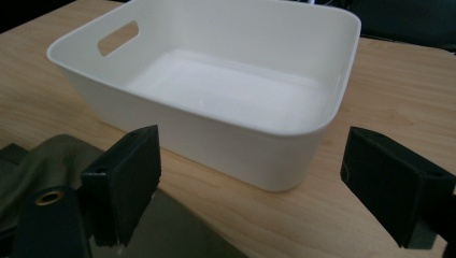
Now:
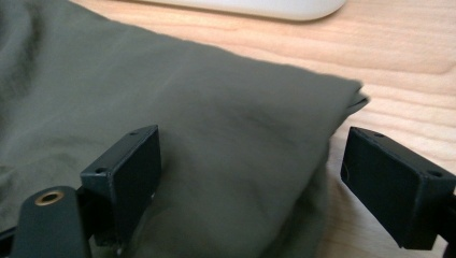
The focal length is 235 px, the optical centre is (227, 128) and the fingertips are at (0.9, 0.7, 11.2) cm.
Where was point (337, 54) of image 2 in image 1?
[289, 228]
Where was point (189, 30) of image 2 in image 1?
[184, 180]
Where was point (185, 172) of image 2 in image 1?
out of view
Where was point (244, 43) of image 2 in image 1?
[223, 204]
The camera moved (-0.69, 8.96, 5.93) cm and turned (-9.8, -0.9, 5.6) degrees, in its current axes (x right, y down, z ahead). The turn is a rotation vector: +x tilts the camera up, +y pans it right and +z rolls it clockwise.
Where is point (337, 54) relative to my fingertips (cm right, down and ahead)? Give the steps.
Match in image 1: (289, 228)
Lens distortion: small
With the camera's turn undone = (289, 228) rotated by (9.8, 0.9, -5.6) degrees = (297, 177)
Parallax in y = 177 - 54 = 123 px
Pixels from centre = 177 - 128 = 49 px
Depth = (focal length * move down - pixels from centre * move ahead) / parallax = (235 * 8.96 - 49 * 5.93) / 123 = (2105.6 - 290.57) / 123 = 1815.03 / 123 = 14.8 cm
Right of the camera = (x - centre x) * depth / focal length = (337 - 227) * 14.8 / 235 = 6.9 cm
Down from the camera = (y - centre y) * depth / focal length = (54 - 128) * 14.8 / 235 = -4.7 cm
From the fingertips = (right, down, depth) - fingertips = (6.9, -4.7, 14.8) - (0.9, 0.7, 11.2) = (6.0, -5.4, 3.6) cm
Would closing now pinch that exact spot? no
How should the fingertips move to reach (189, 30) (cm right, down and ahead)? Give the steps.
Match in image 1: (184, 180)
Lens distortion: small
With the camera's turn undone = (184, 180) rotated by (9.8, 0.9, -5.6) degrees = (192, 143)
Parallax in y = 143 - 30 = 113 px
Pixels from centre = 143 - 128 = 15 px
Depth = (focal length * move down - pixels from centre * move ahead) / parallax = (235 * 8.96 - 15 * 5.93) / 113 = (2105.6 - 88.95) / 113 = 2016.65 / 113 = 17.8 cm
Right of the camera = (x - centre x) * depth / focal length = (189 - 227) * 17.8 / 235 = -2.9 cm
Down from the camera = (y - centre y) * depth / focal length = (30 - 128) * 17.8 / 235 = -7.4 cm
From the fingertips = (right, down, depth) - fingertips = (-2.9, -7.4, 17.8) - (0.9, 0.7, 11.2) = (-3.8, -8.1, 6.6) cm
Would closing now pinch that exact spot? no
